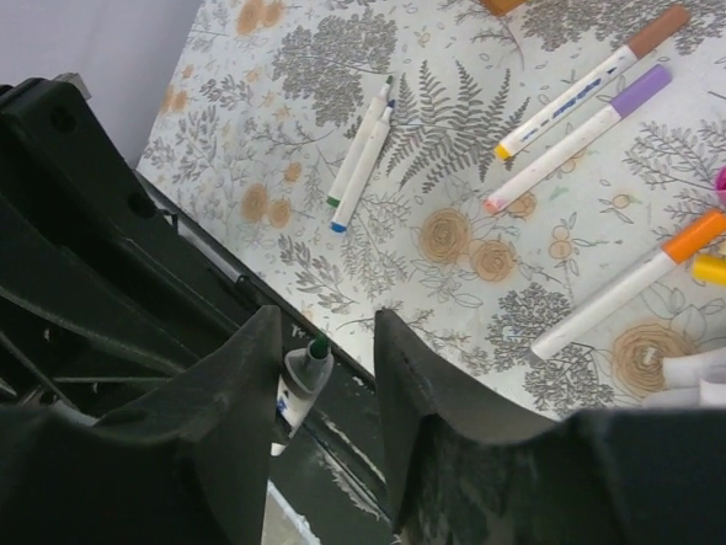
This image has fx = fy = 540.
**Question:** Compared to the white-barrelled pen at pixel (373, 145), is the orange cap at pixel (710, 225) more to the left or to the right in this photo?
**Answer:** right

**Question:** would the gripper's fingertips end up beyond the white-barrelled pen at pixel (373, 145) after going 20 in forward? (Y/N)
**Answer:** Y

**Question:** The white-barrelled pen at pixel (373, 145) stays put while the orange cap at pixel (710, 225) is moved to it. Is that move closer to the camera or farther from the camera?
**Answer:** farther

